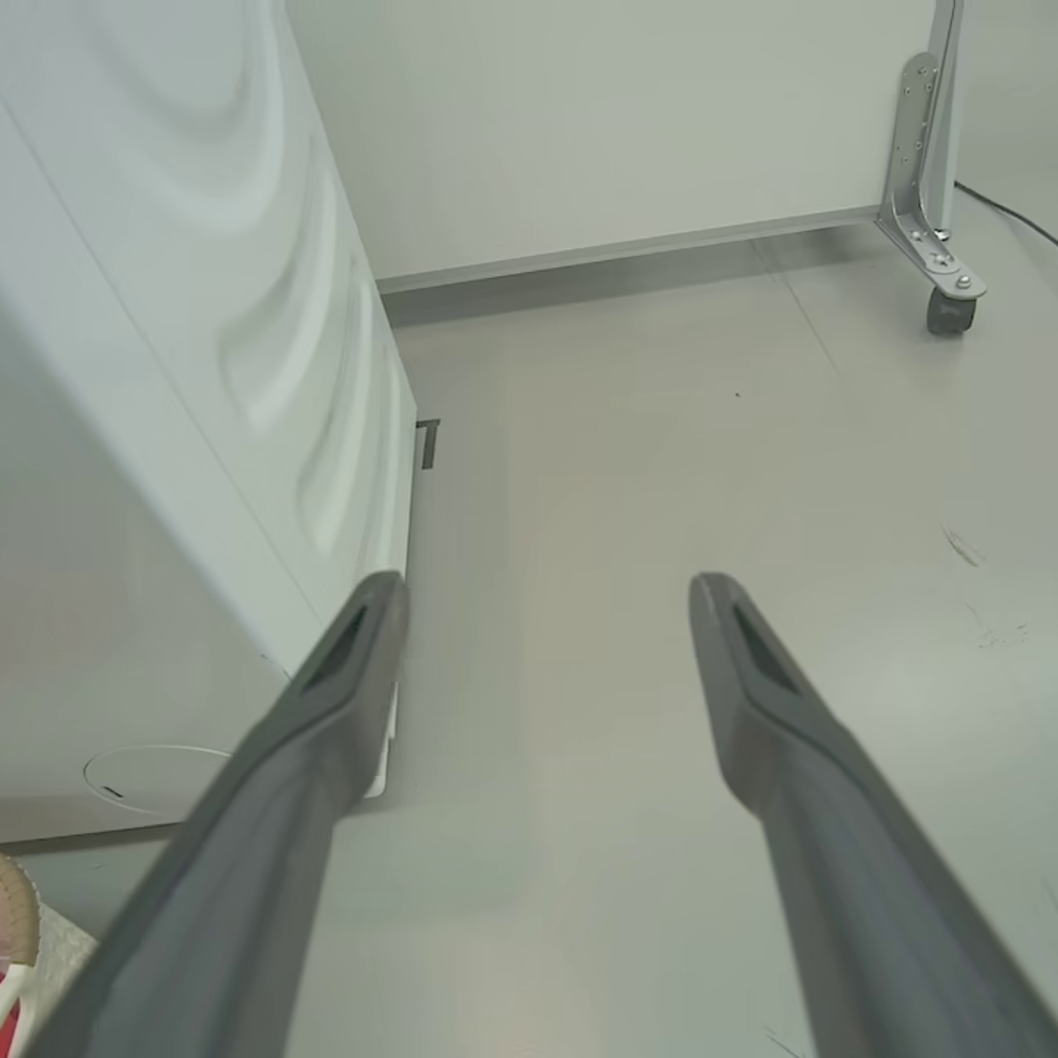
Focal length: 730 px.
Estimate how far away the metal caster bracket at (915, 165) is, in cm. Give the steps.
Physical size ~ 22.5 cm
Edge pixels: (901, 78), (936, 293)
Size in pixels = sqrt((936 - 901)**2 + (293 - 78)**2) = 218 px
Depth = focal length * physical size / size in pixels = 730 * 22.5 / 218 = 75.3 cm
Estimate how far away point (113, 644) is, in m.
0.342
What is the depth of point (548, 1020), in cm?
41.9
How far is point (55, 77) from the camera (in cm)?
24.9
